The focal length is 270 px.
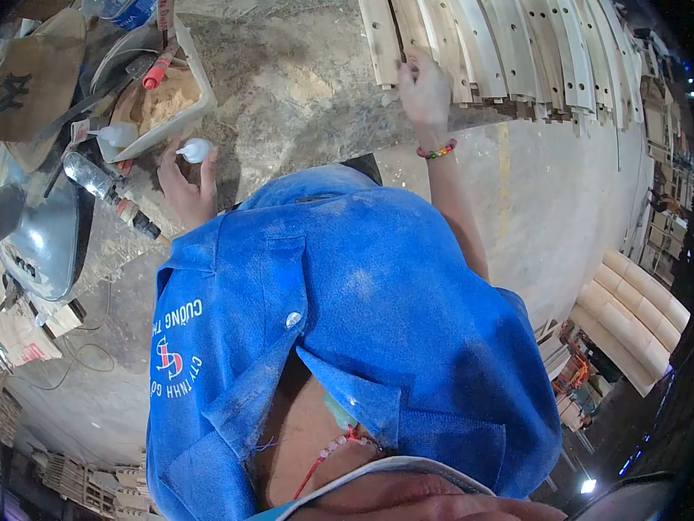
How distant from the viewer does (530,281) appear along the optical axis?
2.13 m

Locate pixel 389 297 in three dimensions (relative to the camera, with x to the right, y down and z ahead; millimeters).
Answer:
(25, 22, 157)

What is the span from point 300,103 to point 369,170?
0.21 metres

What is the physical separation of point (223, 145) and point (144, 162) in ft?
0.43

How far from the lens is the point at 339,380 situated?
12.7cm

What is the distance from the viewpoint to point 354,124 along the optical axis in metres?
0.37

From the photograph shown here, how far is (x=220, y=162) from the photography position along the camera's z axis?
0.34 m

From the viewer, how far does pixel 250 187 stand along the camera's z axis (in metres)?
0.36

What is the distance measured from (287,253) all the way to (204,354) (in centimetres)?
8.6

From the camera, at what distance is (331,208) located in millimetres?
187

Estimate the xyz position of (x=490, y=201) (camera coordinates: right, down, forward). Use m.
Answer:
(1.009, -0.415, 1.639)

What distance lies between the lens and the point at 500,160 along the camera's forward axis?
4.939ft

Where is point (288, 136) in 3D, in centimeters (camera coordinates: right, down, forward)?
(-8.2, -18.0, 35.0)

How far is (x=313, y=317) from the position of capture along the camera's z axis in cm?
15.5

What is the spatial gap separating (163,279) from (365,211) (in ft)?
0.56

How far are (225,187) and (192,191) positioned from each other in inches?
2.54

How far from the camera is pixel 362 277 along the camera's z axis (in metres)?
0.16
